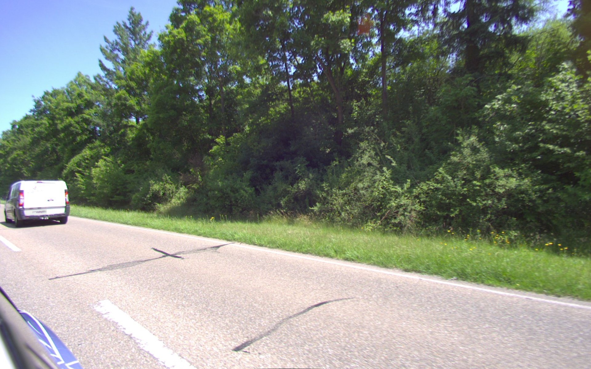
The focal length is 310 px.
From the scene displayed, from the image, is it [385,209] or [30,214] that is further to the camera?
[30,214]

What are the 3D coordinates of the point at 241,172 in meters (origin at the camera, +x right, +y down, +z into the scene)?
(-2.61, -0.55, 16.17)

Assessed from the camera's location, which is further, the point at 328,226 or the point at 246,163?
the point at 246,163

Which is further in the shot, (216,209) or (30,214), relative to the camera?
(216,209)

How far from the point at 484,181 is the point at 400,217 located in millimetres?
2686

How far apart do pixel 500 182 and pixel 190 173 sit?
18345 millimetres

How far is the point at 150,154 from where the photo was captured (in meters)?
29.1

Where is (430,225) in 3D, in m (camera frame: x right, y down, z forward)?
(4.10, 1.19, 9.03)

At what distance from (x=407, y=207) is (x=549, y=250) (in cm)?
394

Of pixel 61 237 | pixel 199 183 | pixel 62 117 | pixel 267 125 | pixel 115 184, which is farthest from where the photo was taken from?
pixel 62 117

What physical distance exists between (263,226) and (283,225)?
3.18 ft

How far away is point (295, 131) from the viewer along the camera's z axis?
16.5 m

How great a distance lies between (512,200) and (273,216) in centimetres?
824

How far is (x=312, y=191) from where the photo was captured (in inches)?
494

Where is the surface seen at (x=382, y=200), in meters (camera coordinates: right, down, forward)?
(3.09, 0.56, 10.39)

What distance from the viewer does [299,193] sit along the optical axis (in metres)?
12.8

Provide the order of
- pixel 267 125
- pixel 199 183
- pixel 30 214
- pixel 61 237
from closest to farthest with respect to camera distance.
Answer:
pixel 61 237 < pixel 30 214 < pixel 199 183 < pixel 267 125

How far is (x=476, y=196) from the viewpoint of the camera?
27.1ft

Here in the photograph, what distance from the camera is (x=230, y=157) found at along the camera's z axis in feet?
62.4

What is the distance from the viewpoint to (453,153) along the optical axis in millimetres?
10147

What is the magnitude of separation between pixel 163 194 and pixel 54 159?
38.8m

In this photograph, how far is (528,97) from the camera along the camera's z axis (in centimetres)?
843

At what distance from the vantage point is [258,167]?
1597cm
